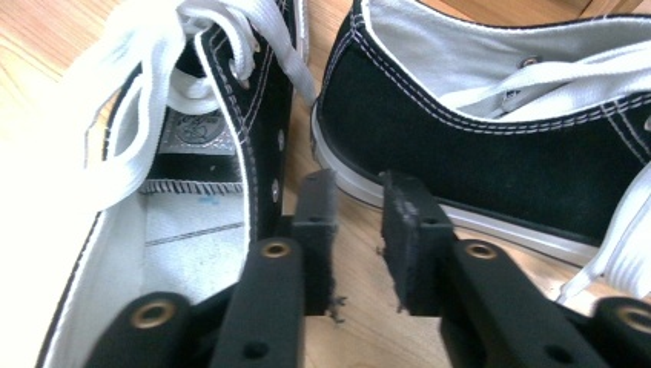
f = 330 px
distance from camera to the spot at pixel (522, 36)?
A. 2.2 inches B. 1.0 inches C. 4.8 inches
Answer: C
What is the distance between the camera and the spot at pixel (128, 42)?
A. 1.9 inches B. 1.0 inches C. 3.6 inches
Answer: C
Compute the norm of the vector from the spot at pixel (128, 42) to the spot at pixel (232, 77).
A. 1.2 inches B. 0.4 inches C. 0.7 inches
Answer: A
Is distance camera to the spot at pixel (364, 296) smaller than 10 inches?
A. No B. Yes
Answer: B
Is the gap between the camera and the spot at pixel (419, 129) smaller than 8 inches?
A. No B. Yes
Answer: B
The spot at pixel (232, 77) is how far from the camera?
A. 4.0 inches B. 8.5 inches
Answer: A
Please report the distance between the lens and the spot at pixel (19, 220).
A. 4.1 inches B. 2.8 inches C. 6.0 inches
Answer: C
camera to the spot at pixel (547, 284) distance pls
A. 6.0 inches B. 4.1 inches C. 2.8 inches
Answer: A
